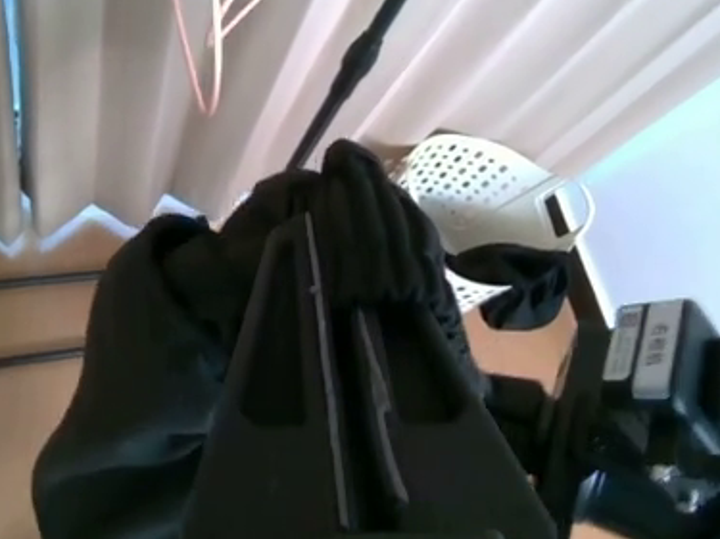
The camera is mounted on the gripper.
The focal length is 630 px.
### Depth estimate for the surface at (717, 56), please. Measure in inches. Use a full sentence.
Relative to the camera, the surface at (717, 56) sits at a depth of 54.5 in.

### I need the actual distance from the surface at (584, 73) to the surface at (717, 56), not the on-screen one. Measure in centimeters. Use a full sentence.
The segment joining the surface at (584, 73) and the surface at (717, 56) has a length of 28.8 cm.

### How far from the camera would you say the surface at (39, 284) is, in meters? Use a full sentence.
The range from the camera to the surface at (39, 284) is 1.264 m.

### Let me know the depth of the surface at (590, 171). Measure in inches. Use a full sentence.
From the viewpoint of this photo, the surface at (590, 171) is 70.1 in away.

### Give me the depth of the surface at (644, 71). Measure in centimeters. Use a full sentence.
The camera is separated from the surface at (644, 71) by 136.8 cm.

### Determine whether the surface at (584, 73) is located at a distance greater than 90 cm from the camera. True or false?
True

